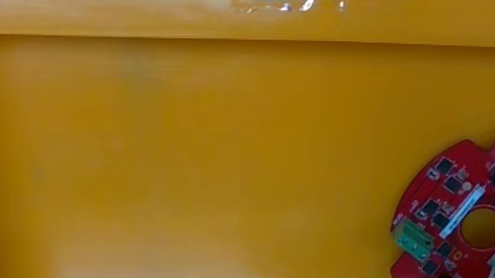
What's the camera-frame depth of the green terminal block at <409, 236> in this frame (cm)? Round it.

23 centimeters

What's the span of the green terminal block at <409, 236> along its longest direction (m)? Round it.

0.02 meters

